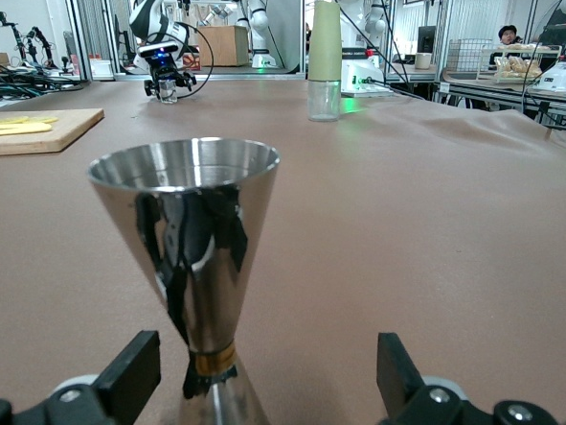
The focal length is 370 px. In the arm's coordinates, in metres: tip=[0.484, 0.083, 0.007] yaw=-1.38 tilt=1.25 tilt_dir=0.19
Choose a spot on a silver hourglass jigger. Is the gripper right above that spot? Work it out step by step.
Silver hourglass jigger: pixel (190, 243)
Going straight down, the gripper lands at: (272, 376)
Gap right in the image ≈ -0.013 m
Gap up in the image ≈ -0.047 m, ignoring height (the point only appears above the landing spot because of the viewpoint)
Image right, in the arm's axes = (cos(yaw), sin(yaw)) = (cos(-1.38), sin(-1.38)) = (0.190, -0.982)
Image up, in the arm's axes = (-sin(yaw), cos(yaw)) = (0.982, 0.190)
Move = gap right * image right + gap up * image up = -0.013 * (0.190, -0.982) + (-0.047) * (0.982, 0.190) = (-0.049, 0.004) m
Goal = tip + move = (0.484, 0.083) + (-0.049, 0.004) = (0.435, 0.087) m
Length of the move = sqrt((-0.049)^2 + 0.004^2) = 0.049 m
Lined up (within 0.02 m)? 0.049 >= 0.02, so no
